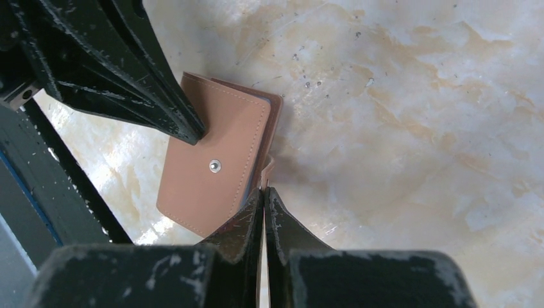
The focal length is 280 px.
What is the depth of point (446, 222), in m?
0.170
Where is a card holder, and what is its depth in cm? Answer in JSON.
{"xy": [214, 170], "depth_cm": 18.6}
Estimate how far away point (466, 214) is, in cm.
16.6
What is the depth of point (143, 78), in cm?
14.1
